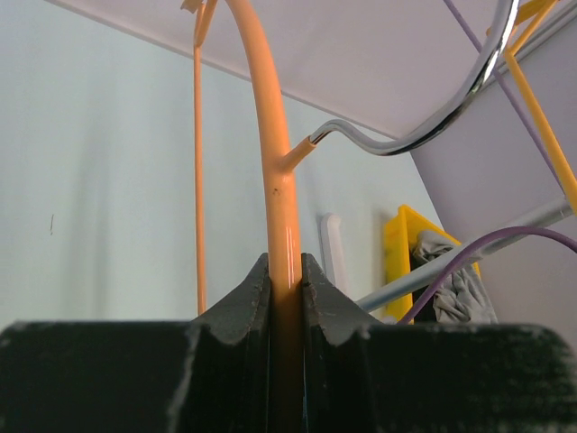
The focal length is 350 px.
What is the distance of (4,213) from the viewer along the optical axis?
14.73 inches

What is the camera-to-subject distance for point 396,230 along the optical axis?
72.3cm

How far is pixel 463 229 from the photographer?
93.7 centimetres

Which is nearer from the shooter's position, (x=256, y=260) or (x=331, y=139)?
(x=256, y=260)

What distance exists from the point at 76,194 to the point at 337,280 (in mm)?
399

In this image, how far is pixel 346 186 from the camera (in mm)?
770

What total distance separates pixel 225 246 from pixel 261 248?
0.06m

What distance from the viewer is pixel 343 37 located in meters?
0.75

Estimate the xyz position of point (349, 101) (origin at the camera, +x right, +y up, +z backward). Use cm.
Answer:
(15.0, 30.5, -91.3)

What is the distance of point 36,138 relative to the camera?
43.4 cm

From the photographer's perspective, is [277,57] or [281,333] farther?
[277,57]

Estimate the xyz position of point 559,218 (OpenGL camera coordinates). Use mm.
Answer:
(242, 0, -315)

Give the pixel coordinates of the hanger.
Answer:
[275,171]

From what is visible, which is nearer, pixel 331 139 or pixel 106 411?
pixel 106 411

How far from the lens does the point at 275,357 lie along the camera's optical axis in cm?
10.9

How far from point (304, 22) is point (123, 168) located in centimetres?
46.5

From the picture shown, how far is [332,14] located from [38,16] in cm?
50.3

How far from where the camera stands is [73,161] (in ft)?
1.46
